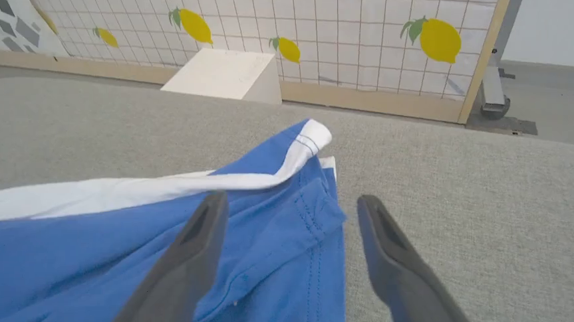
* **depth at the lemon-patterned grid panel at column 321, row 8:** 708 millimetres
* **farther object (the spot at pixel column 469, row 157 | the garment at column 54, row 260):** The spot at pixel column 469, row 157
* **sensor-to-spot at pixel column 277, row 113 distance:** 317 millimetres
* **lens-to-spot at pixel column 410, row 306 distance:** 70 millimetres
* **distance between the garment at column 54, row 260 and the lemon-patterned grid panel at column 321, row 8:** 682 millimetres
